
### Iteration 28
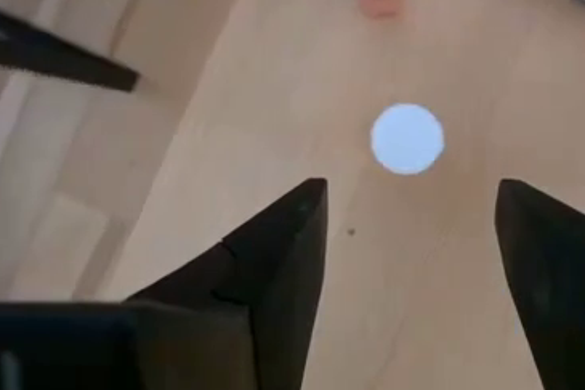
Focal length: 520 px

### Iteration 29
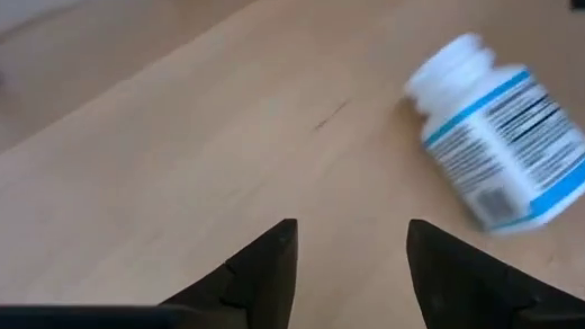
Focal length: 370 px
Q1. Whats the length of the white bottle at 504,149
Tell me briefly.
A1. close to 0.082 m

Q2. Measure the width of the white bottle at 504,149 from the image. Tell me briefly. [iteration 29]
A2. 0.055 m wide.

